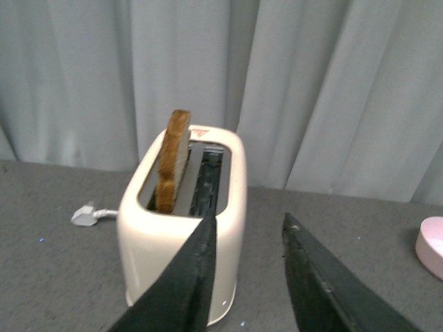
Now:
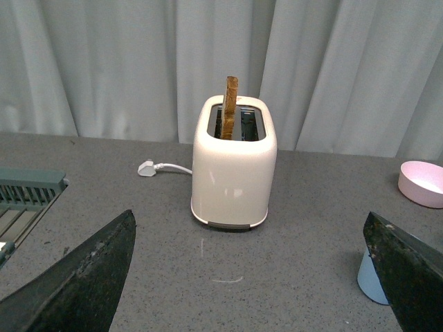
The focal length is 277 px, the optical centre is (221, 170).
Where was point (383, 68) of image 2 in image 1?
[403, 94]
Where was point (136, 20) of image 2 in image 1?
[76, 19]
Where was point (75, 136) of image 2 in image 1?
[11, 160]
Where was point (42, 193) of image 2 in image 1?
out of view
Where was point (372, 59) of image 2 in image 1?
[387, 82]
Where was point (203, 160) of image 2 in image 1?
[127, 244]
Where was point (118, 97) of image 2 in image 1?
[62, 115]
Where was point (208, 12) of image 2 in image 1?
[170, 12]
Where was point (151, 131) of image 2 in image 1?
[107, 157]
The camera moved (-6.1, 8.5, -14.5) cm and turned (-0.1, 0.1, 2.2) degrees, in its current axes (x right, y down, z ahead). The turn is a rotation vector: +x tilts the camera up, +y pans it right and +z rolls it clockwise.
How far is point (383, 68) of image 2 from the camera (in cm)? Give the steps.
Match in image 1: (403, 94)
Lens distortion: small
Without the rotation = (403, 94) rotated by (0.1, -0.1, -2.2) degrees = (399, 87)
Disparity in y = 87 - 68 = 19 px
Pixels from centre = 87 - 170 = -83 px
Depth = (focal length * move down - pixels from centre * move ahead) / disparity = (277 * 8.5 - (-83) * (-14.5)) / 19 = (2354.5 - 1203.5) / 19 = 1151 / 19 = 60.6 cm
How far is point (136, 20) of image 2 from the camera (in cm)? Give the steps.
Match in image 1: (76, 19)
Lens distortion: small
Without the rotation = (76, 19) rotated by (0.1, -0.1, -2.2) degrees = (70, 24)
Disparity in x = 70 - 136 = -66 px
Pixels from centre = 70 - 221 = -151 px
Depth = (focal length * move right - pixels from centre * move ahead) / disparity = (277 * (-6.1) - (-151) * (-14.5)) / (-66) = (-1689.7 - 2189.5) / (-66) = -3879.2 / (-66) = 58.8 cm
